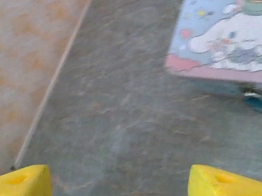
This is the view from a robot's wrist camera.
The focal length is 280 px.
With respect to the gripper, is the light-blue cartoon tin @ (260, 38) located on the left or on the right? right
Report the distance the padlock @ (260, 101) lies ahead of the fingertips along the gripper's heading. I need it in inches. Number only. 6.6
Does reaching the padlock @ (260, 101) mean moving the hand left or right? right
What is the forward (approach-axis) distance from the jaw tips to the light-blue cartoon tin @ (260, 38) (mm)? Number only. 170
